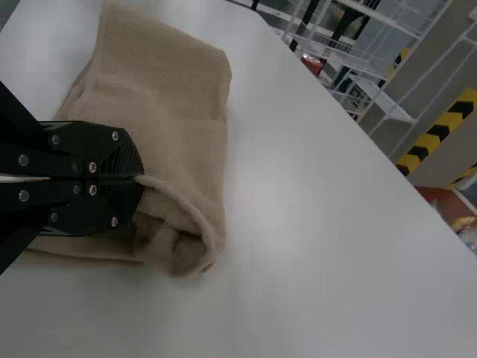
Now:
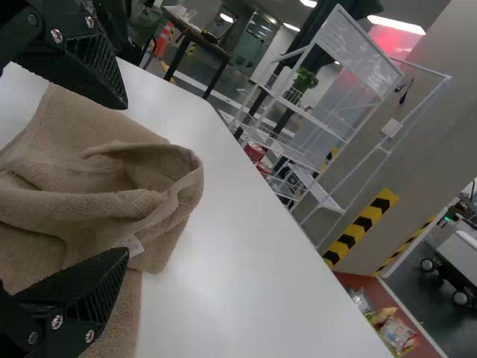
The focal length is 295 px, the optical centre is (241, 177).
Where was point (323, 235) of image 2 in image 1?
[392, 149]
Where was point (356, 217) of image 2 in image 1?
[430, 126]
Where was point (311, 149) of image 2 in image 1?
[377, 53]
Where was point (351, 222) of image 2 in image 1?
[424, 132]
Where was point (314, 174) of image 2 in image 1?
[381, 82]
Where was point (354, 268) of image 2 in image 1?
[426, 180]
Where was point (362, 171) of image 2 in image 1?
[439, 71]
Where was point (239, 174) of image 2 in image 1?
[298, 85]
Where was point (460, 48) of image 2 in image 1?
out of view
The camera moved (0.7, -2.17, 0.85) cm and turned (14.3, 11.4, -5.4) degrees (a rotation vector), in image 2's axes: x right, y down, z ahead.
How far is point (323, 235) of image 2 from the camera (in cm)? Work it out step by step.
Same point in image 1: (392, 149)
Lens distortion: small
Without the rotation = (392, 149) rotated by (-14.3, -11.4, 5.4) degrees = (324, 233)
Disparity in y = 233 − 235 = -2 px, too small to triangulate
Estimated depth ≈ 240.6 cm
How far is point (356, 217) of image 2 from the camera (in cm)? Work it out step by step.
Same point in image 1: (430, 126)
Lens distortion: small
Without the rotation = (430, 126) rotated by (-14.3, -11.4, 5.4) degrees = (355, 215)
Disparity in y = 215 − 217 = -2 px, too small to triangulate
Estimated depth ≈ 223.5 cm
